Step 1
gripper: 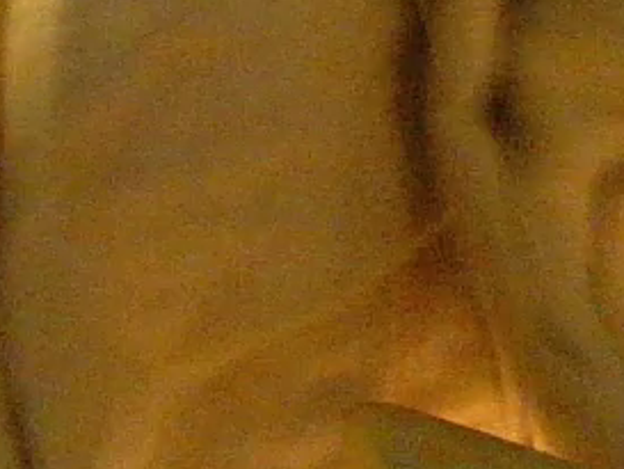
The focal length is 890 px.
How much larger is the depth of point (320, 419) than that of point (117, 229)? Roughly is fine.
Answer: 1 inch farther.
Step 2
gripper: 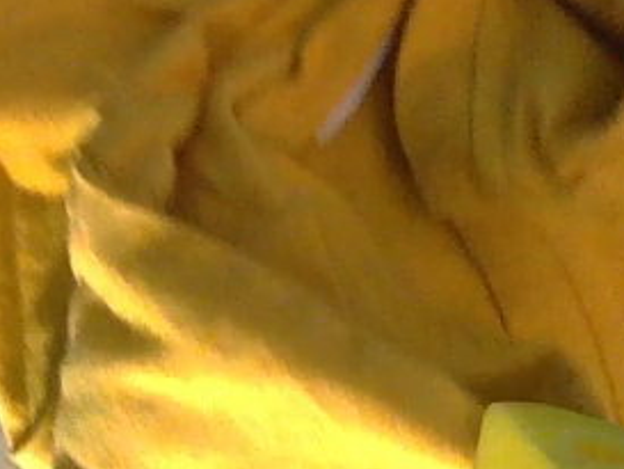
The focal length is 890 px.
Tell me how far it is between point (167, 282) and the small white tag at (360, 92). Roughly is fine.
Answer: About 3 inches apart.
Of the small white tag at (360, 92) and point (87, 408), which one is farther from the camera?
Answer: The small white tag at (360, 92), it's more distant.
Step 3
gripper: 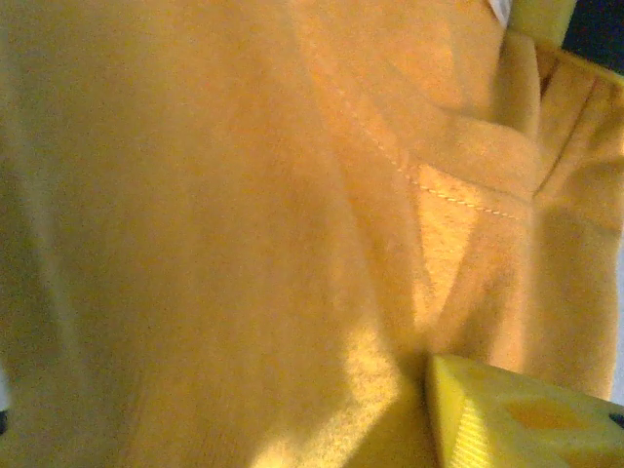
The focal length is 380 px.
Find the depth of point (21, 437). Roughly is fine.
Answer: Point (21, 437) sits about 2 inches away.
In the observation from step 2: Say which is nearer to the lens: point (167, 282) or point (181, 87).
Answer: Point (167, 282) sits closer.
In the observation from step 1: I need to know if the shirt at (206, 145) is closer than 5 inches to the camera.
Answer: yes
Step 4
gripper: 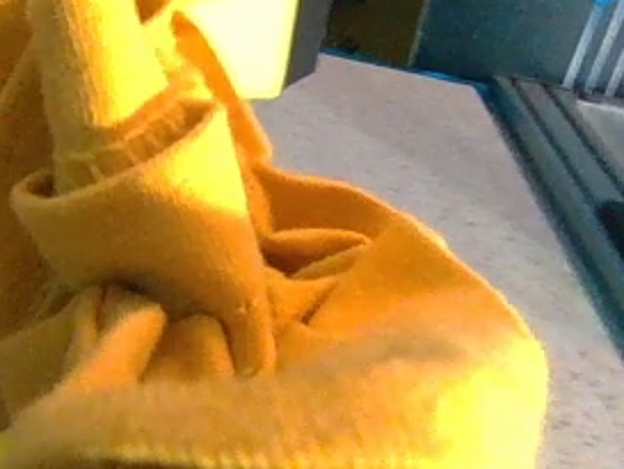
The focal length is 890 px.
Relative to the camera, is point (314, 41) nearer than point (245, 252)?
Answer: no
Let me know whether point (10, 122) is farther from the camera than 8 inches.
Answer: no
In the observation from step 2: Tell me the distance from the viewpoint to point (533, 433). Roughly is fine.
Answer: It's 3 inches away.
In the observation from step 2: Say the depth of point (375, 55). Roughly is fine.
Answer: 7 inches or so.
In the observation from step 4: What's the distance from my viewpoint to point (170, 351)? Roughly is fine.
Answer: Point (170, 351) sits about 3 inches away.
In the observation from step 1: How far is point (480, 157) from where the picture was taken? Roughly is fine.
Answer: That's 3 inches.
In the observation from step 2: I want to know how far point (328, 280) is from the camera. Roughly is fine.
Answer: 6 inches, roughly.
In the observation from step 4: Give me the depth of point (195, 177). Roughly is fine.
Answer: Roughly 3 inches from the viewpoint.
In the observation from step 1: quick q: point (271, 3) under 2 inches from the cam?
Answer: no
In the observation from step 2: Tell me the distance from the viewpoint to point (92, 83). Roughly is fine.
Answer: Approximately 7 inches.
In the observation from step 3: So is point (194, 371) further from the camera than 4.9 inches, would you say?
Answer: no
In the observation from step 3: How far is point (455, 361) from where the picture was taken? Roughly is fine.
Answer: It's roughly 3 inches from the lens.
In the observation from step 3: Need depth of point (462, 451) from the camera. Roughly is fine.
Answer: About 3 inches.
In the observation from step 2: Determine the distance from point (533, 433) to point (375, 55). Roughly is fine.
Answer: I'd say 4 inches.
